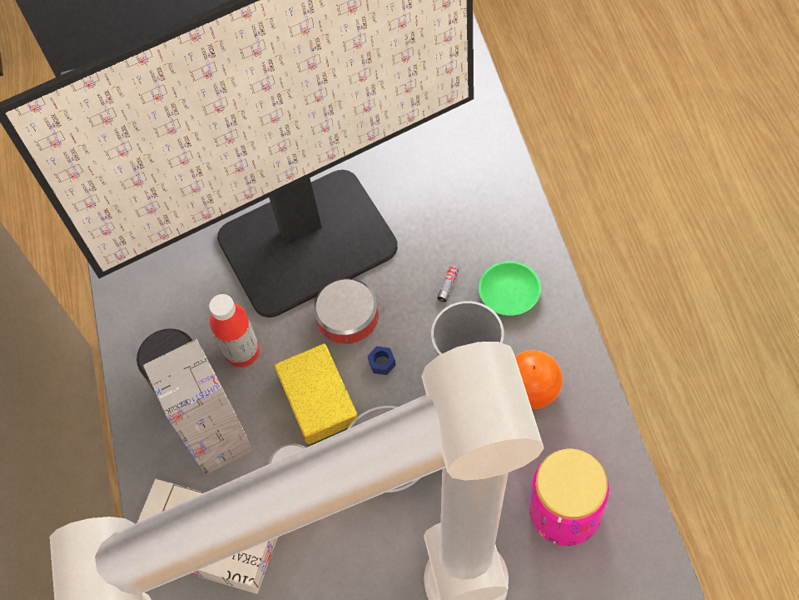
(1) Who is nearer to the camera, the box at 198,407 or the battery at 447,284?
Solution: the box
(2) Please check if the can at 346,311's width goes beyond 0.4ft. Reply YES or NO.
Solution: NO
